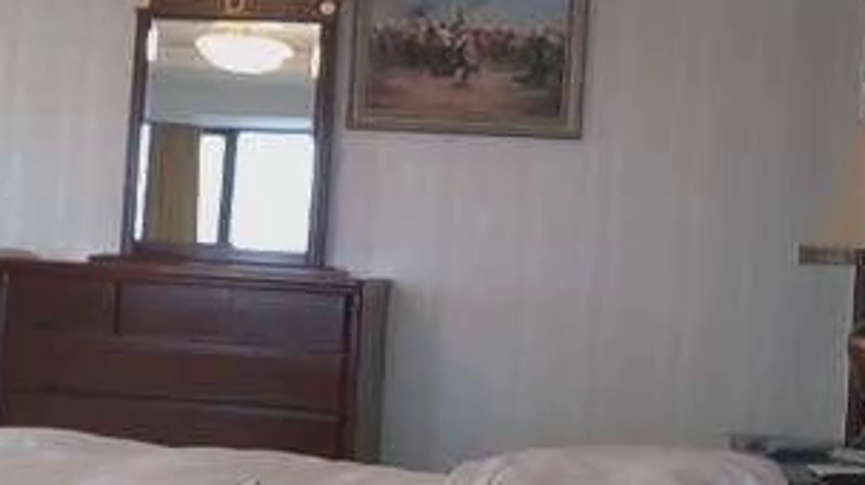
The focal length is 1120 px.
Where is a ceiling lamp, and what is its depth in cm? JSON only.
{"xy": [249, 55], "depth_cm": 376.2}
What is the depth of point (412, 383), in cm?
372.2
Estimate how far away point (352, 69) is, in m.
3.753
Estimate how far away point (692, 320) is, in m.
3.646
